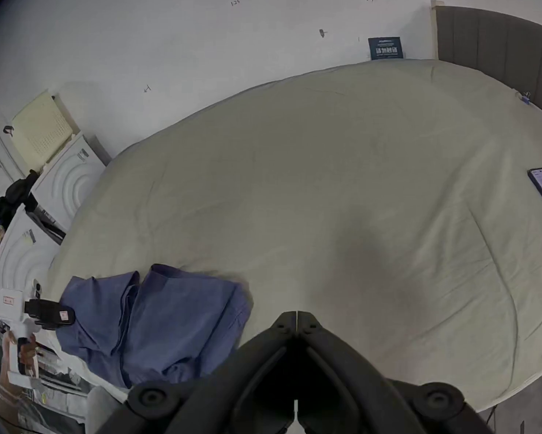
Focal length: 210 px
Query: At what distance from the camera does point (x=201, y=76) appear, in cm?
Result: 89.7 cm.
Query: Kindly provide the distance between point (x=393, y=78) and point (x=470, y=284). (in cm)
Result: 65.8 cm.
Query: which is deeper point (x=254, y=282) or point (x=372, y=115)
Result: Point (x=372, y=115).
